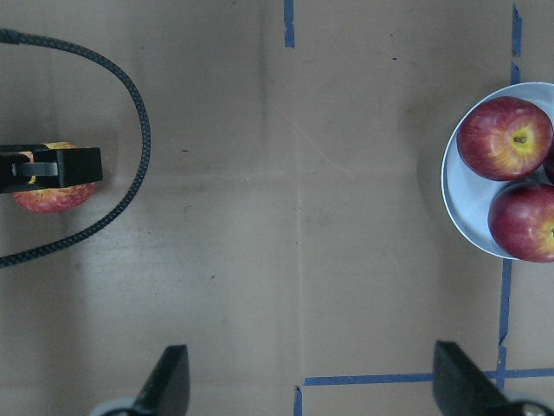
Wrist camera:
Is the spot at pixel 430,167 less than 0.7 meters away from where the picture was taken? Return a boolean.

true

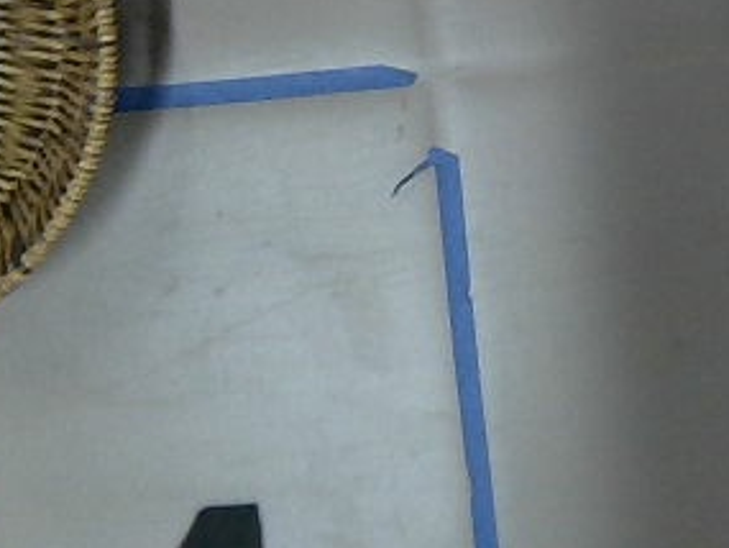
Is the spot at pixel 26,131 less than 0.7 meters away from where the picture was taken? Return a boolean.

true

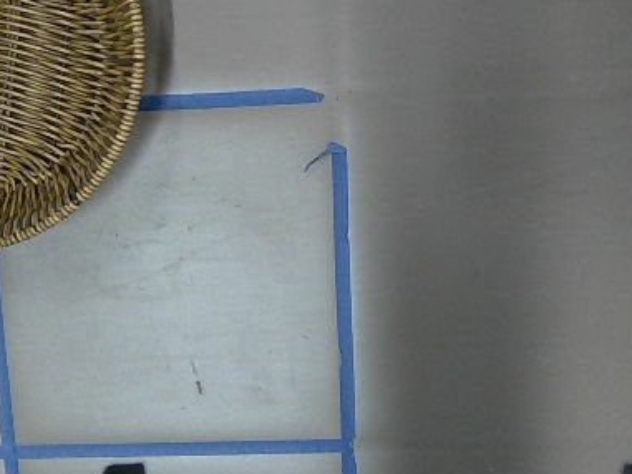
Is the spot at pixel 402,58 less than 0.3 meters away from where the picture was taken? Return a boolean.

false

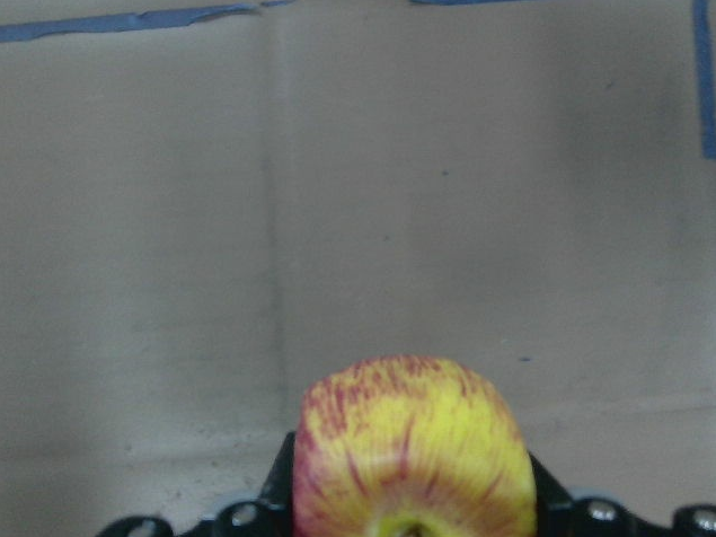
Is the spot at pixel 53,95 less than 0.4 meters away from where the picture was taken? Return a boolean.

true

